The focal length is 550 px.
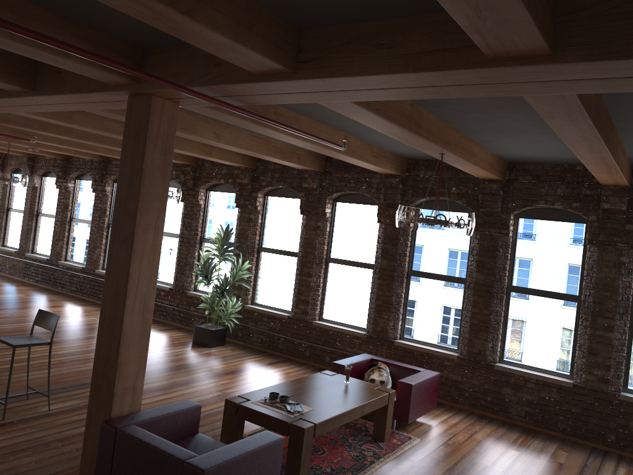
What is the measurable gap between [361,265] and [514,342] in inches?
99.4

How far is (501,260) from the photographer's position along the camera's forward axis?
24.2ft

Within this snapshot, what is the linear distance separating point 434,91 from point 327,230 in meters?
5.91

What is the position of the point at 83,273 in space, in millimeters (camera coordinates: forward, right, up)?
(12402, -5271, -1392)

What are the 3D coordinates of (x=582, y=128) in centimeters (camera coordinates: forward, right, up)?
(385, 187, 59)

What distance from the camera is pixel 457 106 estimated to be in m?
4.72

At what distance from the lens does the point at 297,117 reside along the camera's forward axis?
582 cm

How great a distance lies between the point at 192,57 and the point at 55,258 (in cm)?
1087

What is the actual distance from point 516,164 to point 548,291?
172 cm

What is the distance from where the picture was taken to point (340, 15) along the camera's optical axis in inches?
120

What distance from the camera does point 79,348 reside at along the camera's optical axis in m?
8.16

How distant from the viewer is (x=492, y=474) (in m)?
5.39

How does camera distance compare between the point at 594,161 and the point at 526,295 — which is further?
the point at 526,295

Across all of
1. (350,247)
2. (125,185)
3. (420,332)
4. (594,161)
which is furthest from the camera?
(350,247)

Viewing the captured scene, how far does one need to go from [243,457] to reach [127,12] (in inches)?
115

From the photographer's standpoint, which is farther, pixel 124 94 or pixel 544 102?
pixel 124 94

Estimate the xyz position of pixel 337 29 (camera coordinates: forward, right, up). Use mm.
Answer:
(3189, 121, 1060)

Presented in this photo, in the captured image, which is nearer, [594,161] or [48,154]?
[594,161]

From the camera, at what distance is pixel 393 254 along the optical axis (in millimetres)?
8231

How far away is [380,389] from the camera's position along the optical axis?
592 centimetres

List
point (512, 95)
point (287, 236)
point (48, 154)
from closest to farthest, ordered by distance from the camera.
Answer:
point (512, 95)
point (287, 236)
point (48, 154)

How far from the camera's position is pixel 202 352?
28.9ft

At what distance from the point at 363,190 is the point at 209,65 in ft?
16.7
